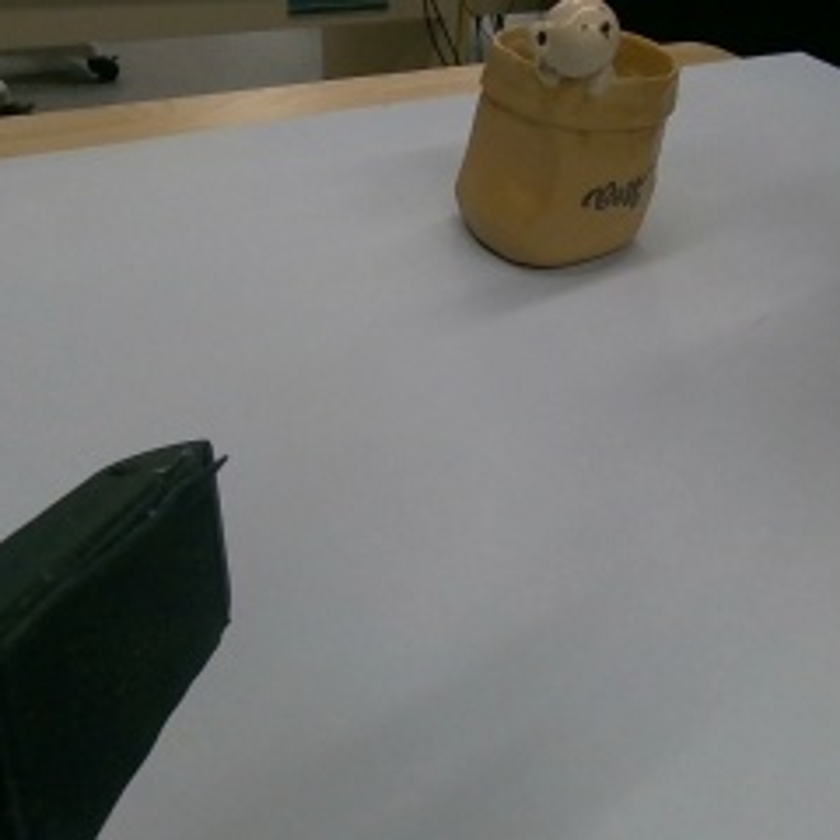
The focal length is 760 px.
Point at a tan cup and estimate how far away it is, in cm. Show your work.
Pixel: (554, 180)
Edge pixels: (474, 124), (654, 166)
Span in pixels = √((654 - 474)² + (166 - 124)²) = 185 px
Physical span ≈ 7.4 cm
Distance = focal length × physical span / span in pixels = 760 × 7.4 / 185 = 30.4 cm
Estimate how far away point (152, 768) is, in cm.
15.5
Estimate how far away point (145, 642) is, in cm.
7.3
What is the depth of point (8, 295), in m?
0.26
